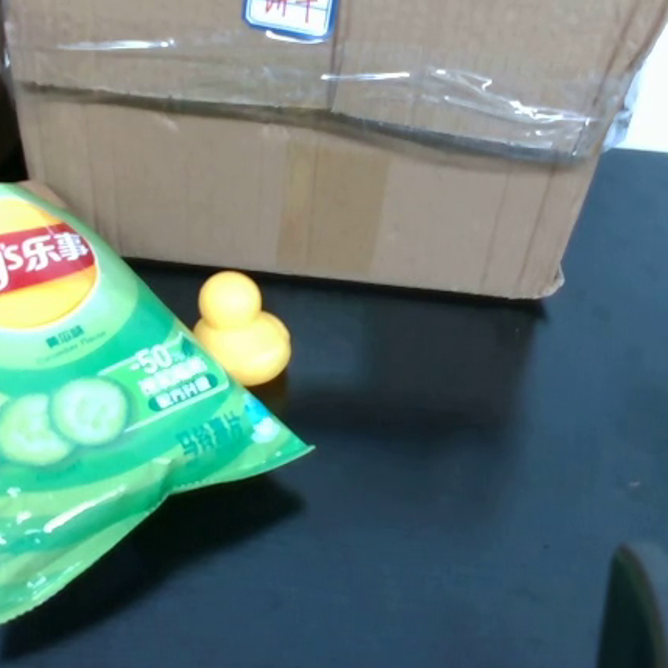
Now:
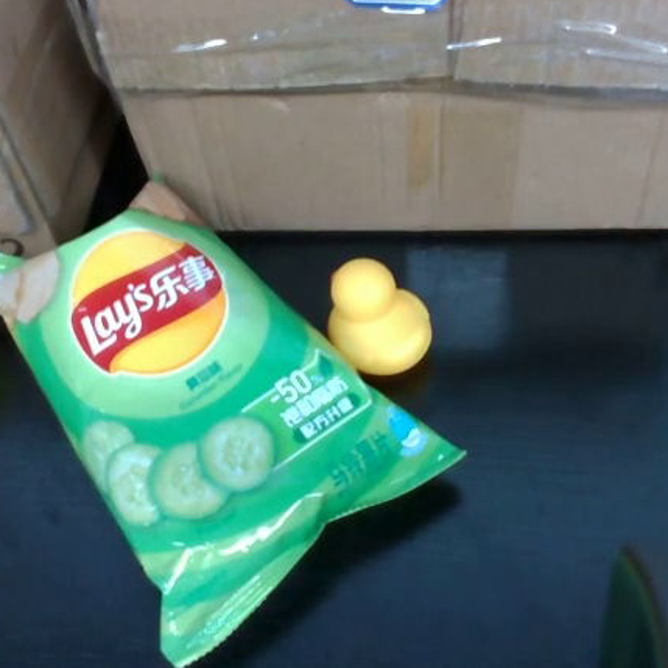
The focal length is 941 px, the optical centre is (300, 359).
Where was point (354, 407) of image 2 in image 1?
[211, 387]
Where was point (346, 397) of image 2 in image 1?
[204, 377]
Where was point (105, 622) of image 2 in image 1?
out of view
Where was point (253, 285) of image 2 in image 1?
[124, 271]
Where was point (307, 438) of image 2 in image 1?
[162, 407]
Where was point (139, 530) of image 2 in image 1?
out of view
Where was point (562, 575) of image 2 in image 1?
[397, 568]
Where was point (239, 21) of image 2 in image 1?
[142, 26]
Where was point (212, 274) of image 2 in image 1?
[86, 251]
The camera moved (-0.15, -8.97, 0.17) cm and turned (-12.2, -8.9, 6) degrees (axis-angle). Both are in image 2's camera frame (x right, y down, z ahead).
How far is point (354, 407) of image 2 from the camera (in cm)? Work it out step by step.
Match in image 1: (211, 387)
Lens distortion: small
With the camera's turn undone = (211, 387) rotated by (12.2, 8.9, -6) degrees = (350, 186)
Disparity in y = 186 - 407 = -221 px
Pixels from centre = 186 - 359 = -173 px
Depth = (focal length · move down - pixels from centre · move ahead) / disparity = (941 · (-8.97) - (-173) · 0.17) / (-221) = (-8440.77 - (-29.41)) / (-221) = -8411.36 / (-221) = 38.1 cm
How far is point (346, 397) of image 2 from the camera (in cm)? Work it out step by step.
Match in image 1: (204, 377)
Lens distortion: small
With the camera's turn undone = (204, 377) rotated by (12.2, 8.9, -6) degrees = (342, 177)
Disparity in y = 177 - 397 = -220 px
Pixels from centre = 177 - 359 = -182 px
Depth = (focal length · move down - pixels from centre · move ahead) / disparity = (941 · (-8.97) - (-182) · 0.17) / (-220) = (-8440.77 - (-30.94)) / (-220) = -8409.83 / (-220) = 38.2 cm
